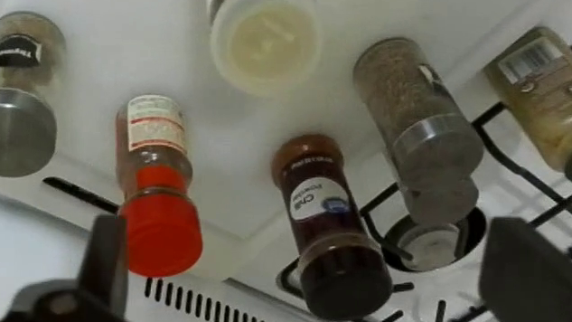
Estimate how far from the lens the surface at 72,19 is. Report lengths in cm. 35.7
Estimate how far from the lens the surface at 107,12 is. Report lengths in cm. 35.8
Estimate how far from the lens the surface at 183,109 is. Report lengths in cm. 41.3
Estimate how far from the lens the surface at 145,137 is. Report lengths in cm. 36.5
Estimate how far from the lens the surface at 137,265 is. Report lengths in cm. 32.7
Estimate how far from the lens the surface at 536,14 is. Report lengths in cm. 42.6
